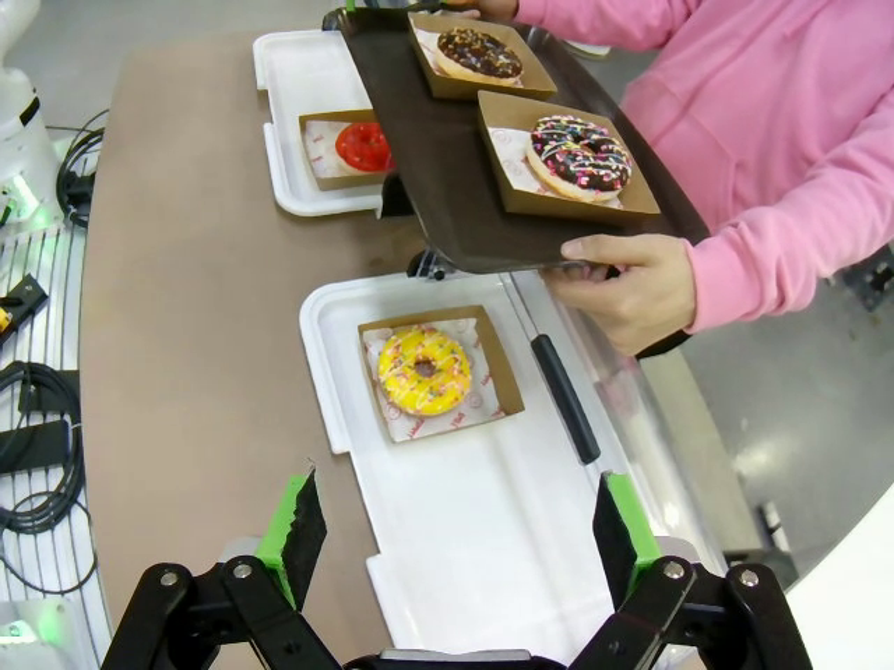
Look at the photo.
If the photo were cut along a vertical line running between the yellow donut at 423,366 and the sprinkled donut at 573,152, which piece would hold the yellow donut at 423,366, the left or right one?
Options: right | left
left
If the arm must grab whichever item is horizontally nearer the right edge of the image, which does it take, the sprinkled donut at 573,152 or the yellow donut at 423,366?
Options: the sprinkled donut | the yellow donut
the sprinkled donut
